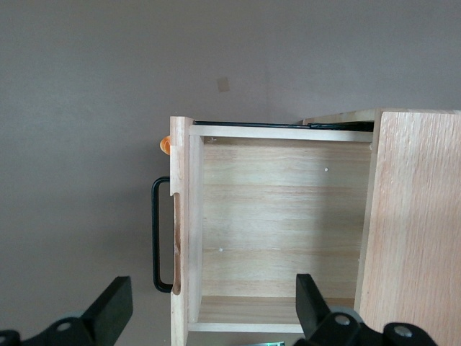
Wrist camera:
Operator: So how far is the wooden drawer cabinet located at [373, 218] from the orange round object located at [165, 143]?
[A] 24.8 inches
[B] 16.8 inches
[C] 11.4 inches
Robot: [B] 16.8 inches
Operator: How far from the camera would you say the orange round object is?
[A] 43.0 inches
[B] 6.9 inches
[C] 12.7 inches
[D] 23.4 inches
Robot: [D] 23.4 inches
